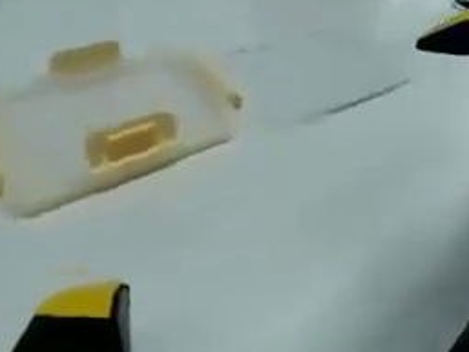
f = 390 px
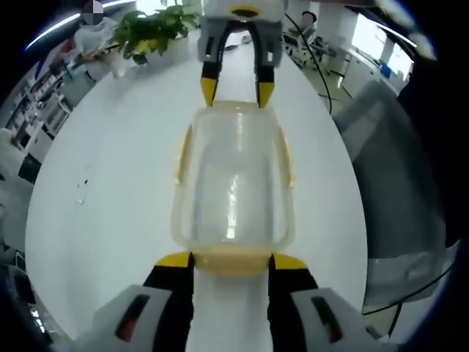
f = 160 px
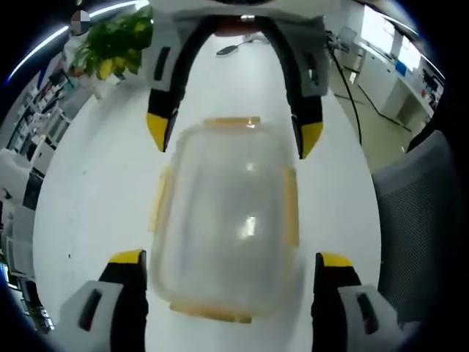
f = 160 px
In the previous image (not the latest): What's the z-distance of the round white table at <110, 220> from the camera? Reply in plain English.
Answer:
207 mm.
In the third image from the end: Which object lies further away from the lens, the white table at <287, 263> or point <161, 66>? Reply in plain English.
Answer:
Point <161, 66> is more distant.
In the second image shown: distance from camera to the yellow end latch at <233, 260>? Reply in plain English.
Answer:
I'd say 105 mm.
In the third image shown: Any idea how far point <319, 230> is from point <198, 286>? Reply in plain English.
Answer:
roughly 162 mm
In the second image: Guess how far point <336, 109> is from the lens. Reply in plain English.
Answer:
Maybe 1625 mm.
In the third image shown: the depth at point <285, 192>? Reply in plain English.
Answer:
Roughly 189 mm.
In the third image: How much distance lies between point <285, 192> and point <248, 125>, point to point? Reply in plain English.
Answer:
Around 125 mm.
